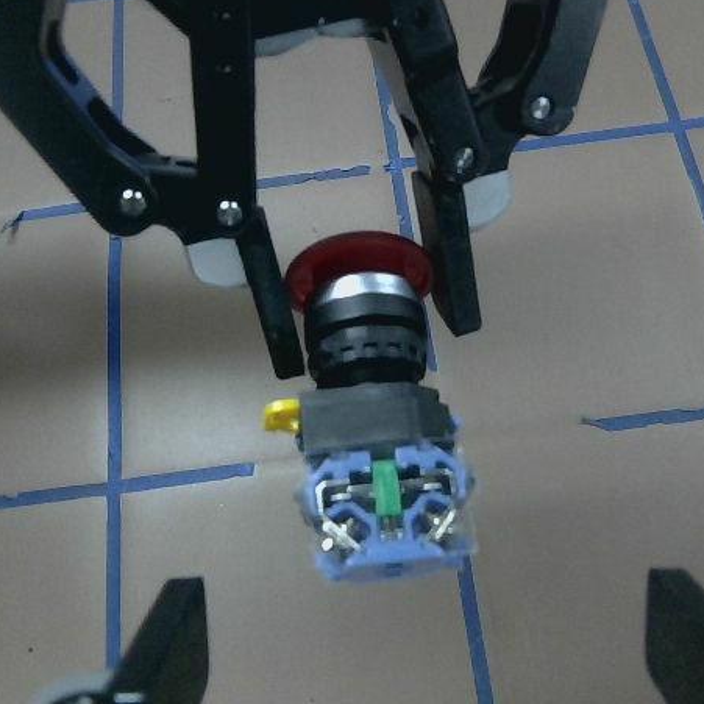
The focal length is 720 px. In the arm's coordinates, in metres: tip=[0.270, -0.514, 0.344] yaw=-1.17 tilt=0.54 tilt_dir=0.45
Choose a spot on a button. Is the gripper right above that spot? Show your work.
Button: at (373, 430)
Spot straight below the gripper: (422, 591)
Offset right in the image ≈ -0.009 m
Offset up in the image ≈ 0.027 m
Image right, in the arm's axes = (cos(yaw), sin(yaw)) = (cos(-1.17), sin(-1.17)) = (0.390, -0.921)
Image up, in the arm's axes = (-sin(yaw), cos(yaw)) = (0.921, 0.390)
Move = offset right · image right + offset up · image up = -0.009 · (0.390, -0.921) + 0.027 · (0.921, 0.390) = (0.021, 0.019) m
Goal = tip + move = (0.270, -0.514) + (0.021, 0.019) = (0.291, -0.495) m
Length of the move = √(0.021² + 0.019²) = 0.028 m
Lined up (within 0.02 m)? 0.028 ≥ 0.02, so no
